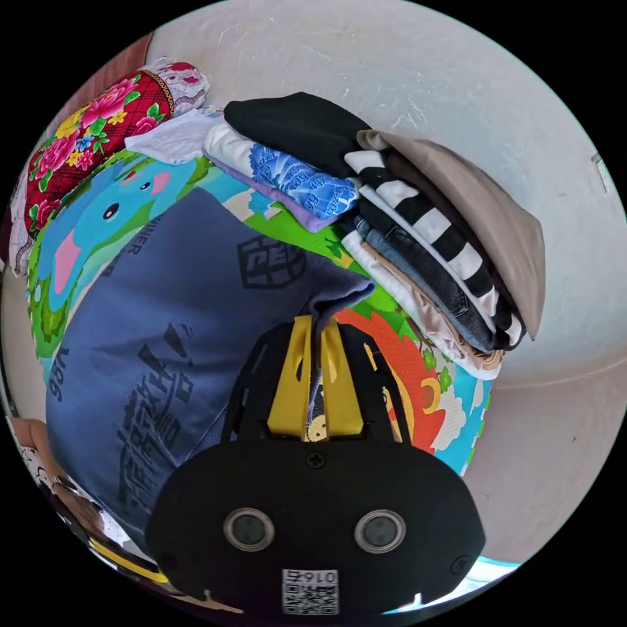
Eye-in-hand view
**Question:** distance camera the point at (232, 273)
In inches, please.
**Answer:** About 10.2 in from the camera.

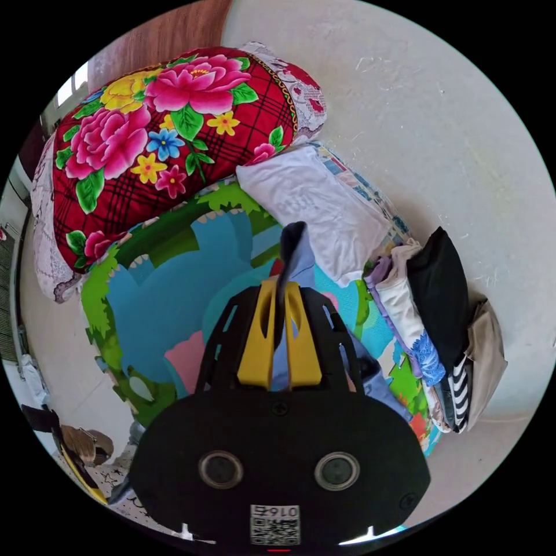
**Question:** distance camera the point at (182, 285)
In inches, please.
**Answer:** About 12.3 in from the camera.

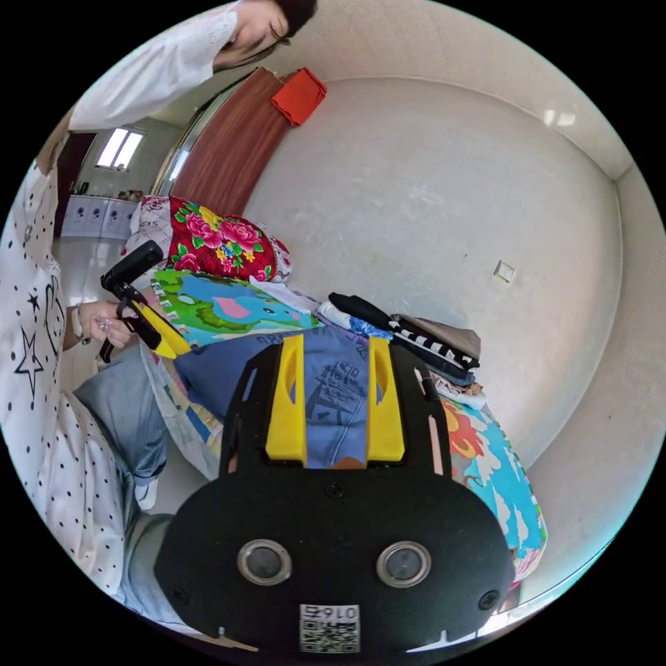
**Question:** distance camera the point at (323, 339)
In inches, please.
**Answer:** About 26.7 in from the camera.

